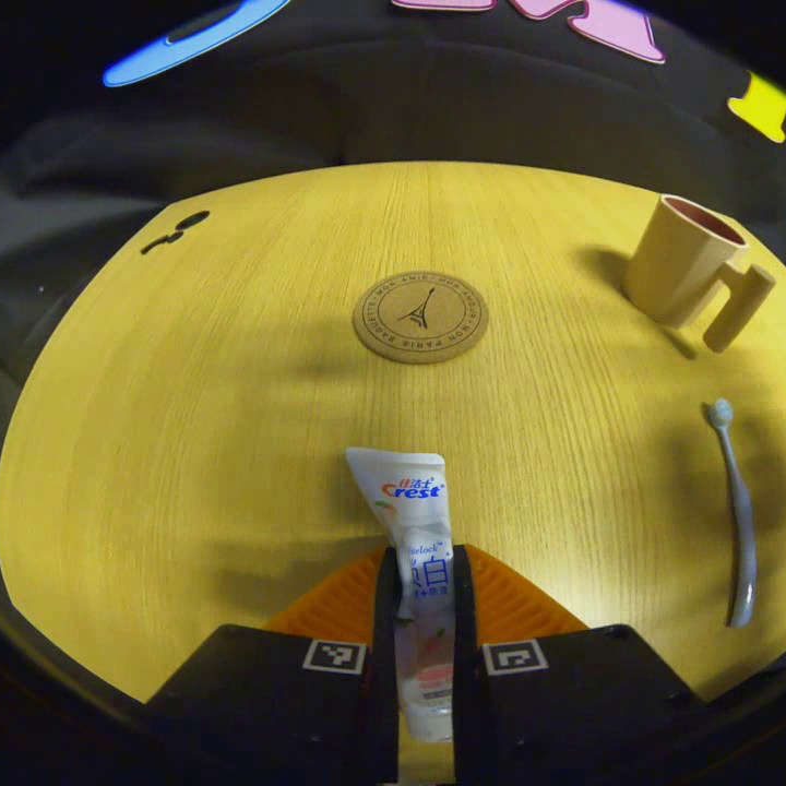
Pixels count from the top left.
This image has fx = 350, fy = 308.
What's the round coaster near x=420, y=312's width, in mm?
Just about 93 mm.
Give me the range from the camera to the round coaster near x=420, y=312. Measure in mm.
234 mm, roughly.
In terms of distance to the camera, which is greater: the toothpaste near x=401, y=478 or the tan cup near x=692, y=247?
The tan cup is the farther one.
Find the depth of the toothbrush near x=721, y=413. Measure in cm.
The toothbrush near x=721, y=413 sits about 18.4 cm away.
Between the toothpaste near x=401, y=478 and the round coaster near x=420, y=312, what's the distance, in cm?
That's roughly 14.4 cm.
